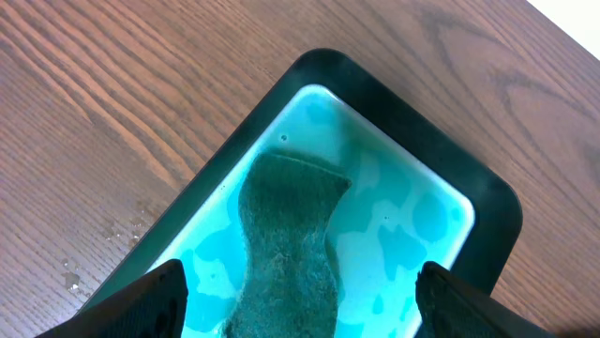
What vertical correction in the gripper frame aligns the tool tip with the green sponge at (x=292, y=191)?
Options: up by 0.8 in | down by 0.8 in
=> down by 0.8 in
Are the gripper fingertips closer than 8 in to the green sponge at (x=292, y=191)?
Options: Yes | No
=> Yes
